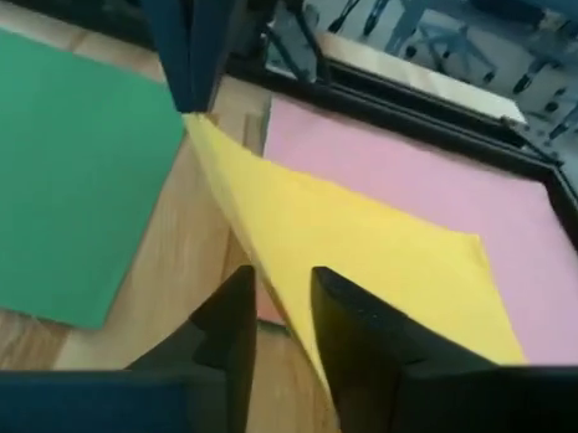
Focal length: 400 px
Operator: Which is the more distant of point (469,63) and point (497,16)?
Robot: point (469,63)
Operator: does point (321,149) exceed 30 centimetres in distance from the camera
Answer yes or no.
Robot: Yes
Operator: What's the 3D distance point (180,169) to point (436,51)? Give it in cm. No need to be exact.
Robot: 319
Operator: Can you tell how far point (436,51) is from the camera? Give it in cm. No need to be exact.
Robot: 304
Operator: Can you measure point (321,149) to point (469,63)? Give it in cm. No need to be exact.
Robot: 318
